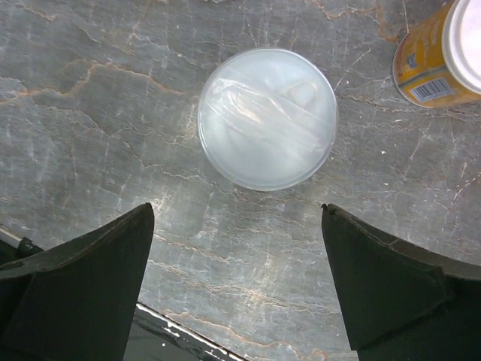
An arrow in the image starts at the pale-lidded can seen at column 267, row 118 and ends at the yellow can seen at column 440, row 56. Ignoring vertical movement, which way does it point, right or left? Right.
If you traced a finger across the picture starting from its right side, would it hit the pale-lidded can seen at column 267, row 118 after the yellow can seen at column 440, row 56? Yes.
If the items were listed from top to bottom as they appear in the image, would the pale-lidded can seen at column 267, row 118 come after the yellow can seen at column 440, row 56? Yes.
